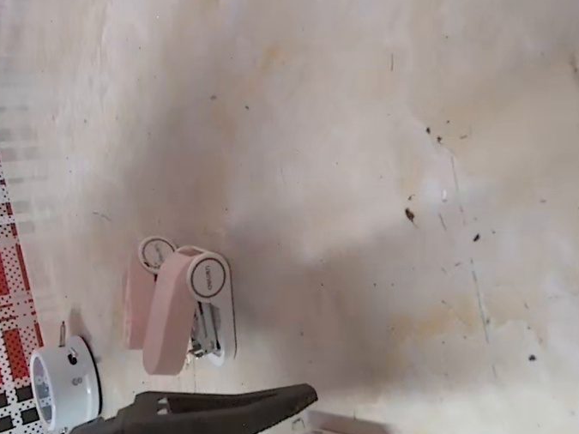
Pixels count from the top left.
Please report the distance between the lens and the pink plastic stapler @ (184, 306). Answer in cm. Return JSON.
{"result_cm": 31.1}
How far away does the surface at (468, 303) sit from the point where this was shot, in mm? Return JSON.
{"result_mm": 187}
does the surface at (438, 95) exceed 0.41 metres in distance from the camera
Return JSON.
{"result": false}
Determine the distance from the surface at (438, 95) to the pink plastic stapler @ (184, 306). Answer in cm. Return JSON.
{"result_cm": 18.1}
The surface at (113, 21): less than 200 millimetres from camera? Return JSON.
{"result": false}
